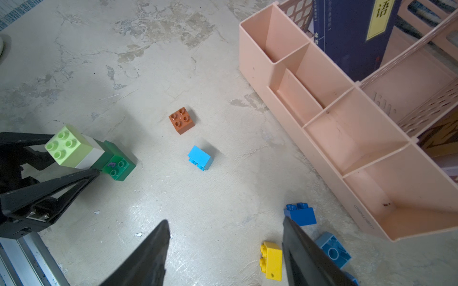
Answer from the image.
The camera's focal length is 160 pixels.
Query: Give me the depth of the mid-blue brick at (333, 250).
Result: 213mm
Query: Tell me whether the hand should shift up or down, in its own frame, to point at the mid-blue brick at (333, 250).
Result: down
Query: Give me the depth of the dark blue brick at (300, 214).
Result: 216mm
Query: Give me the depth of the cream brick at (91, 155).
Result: 212mm
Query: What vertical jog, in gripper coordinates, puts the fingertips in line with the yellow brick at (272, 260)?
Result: down by 129mm
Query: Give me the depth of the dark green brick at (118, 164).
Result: 256mm
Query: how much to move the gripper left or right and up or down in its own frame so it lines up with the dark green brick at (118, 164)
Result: left by 173mm, then down by 57mm
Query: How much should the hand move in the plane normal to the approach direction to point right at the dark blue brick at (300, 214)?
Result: right by 99mm, then down by 90mm
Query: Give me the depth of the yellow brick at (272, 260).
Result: 204mm
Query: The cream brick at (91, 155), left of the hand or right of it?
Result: left
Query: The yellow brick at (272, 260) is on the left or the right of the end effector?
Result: right
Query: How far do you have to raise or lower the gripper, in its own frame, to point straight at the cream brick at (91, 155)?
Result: down by 22mm
